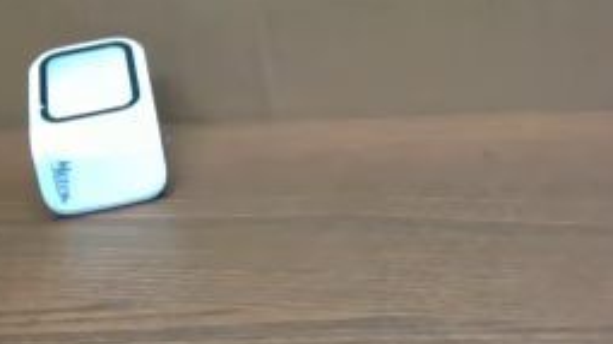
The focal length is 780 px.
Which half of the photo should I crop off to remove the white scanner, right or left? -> left
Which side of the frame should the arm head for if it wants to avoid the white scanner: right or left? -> right
